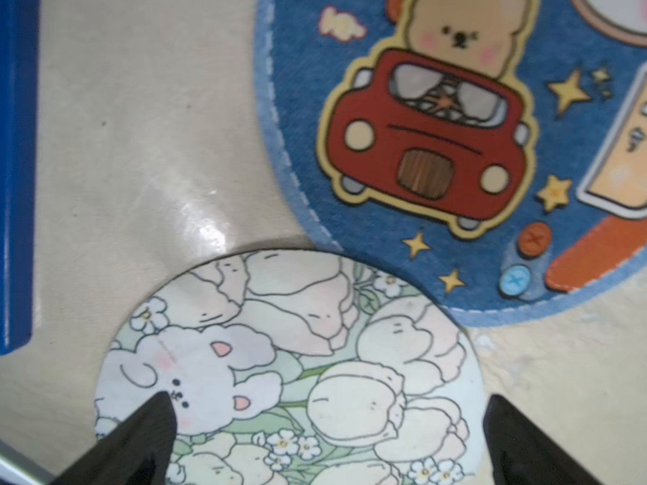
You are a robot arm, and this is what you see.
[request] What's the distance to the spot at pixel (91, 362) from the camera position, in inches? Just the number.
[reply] 5.4
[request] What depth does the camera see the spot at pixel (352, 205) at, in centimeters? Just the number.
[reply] 11.5
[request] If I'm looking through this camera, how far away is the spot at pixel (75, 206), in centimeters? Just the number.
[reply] 11.9
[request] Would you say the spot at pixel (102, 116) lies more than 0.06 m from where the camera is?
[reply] yes
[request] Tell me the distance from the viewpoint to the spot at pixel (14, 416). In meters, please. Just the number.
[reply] 0.147
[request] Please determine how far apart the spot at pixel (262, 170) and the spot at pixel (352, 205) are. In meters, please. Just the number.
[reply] 0.035
